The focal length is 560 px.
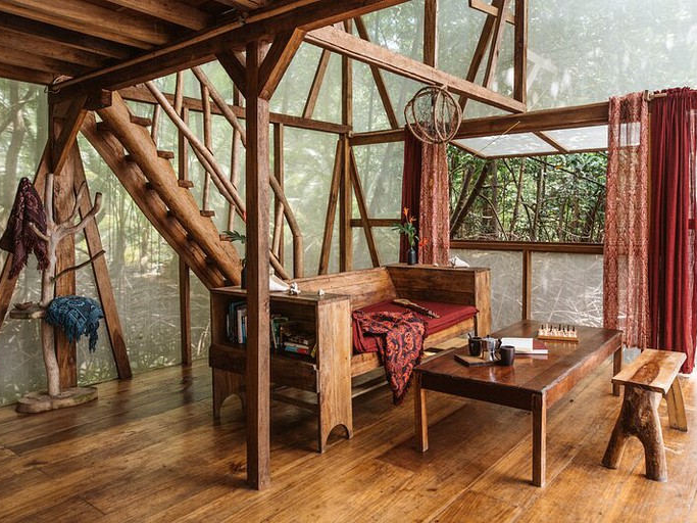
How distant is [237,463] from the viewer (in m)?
3.18

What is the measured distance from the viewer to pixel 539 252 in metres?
6.01

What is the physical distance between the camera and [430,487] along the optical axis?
2.86 metres

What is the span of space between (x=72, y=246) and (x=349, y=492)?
3.05 metres

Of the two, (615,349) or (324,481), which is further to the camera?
(615,349)

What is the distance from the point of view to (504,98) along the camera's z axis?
18.0 ft

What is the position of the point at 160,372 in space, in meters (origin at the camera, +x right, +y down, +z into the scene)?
(-1.72, 1.02, 5.16)

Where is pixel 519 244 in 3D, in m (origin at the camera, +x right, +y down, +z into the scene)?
(1.86, -0.18, 6.12)

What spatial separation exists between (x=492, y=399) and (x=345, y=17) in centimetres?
208

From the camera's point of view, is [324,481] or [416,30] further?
[416,30]

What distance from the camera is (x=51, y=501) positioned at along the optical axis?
2.77 meters

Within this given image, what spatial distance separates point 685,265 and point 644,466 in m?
2.45

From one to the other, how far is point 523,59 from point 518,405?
13.2 feet

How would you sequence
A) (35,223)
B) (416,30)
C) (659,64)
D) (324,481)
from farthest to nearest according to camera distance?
(416,30) > (659,64) > (35,223) > (324,481)

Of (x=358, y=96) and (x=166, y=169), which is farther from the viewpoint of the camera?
(x=358, y=96)

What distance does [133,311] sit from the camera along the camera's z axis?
5.08 meters

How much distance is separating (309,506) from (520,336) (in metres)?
2.14

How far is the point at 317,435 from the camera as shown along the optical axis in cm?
346

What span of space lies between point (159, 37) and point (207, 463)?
2.41 m

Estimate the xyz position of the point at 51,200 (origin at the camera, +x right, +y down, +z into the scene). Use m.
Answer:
(-2.28, -0.47, 4.30)

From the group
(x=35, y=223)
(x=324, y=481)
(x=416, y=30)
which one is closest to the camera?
(x=324, y=481)

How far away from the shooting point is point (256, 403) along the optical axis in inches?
116

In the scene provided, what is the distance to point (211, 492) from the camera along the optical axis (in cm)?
282
